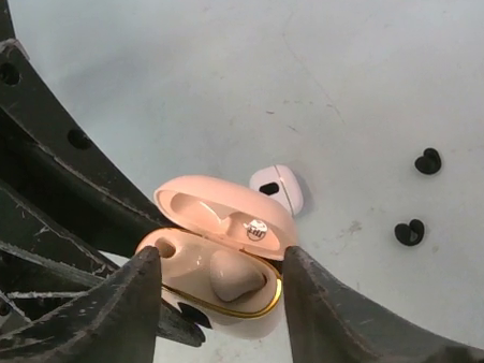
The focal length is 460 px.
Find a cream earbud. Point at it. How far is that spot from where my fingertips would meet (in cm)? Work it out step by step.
Where the fingertips would meet: at (220, 256), depth ≈ 14.9 cm
Cream earbud: at (236, 279), depth ≈ 14.7 cm
Forward = object depth - fingertip depth = 14.7 - 14.9 = -0.2 cm
Right of the fingertips ≈ 0.5 cm
Down from the fingertips ≈ 0.7 cm
Straight-line distance = sqrt(forward^2 + right^2 + down^2) = sqrt((-0.2)^2 + 0.5^2 + 0.7^2) = 0.9 cm
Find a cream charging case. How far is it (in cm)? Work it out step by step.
Location: (239, 226)
Opposite edges: (200, 311), (240, 186)
Size in the image = sqrt((240 - 200)^2 + (311 - 186)^2) = 131 px
True size ≈ 4.2 cm
Depth = focal length * true size / size in the image = 460 * 4.2 / 131 = 14.7 cm
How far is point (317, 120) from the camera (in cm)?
48.1
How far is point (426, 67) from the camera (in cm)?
49.1
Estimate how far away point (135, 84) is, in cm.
53.5
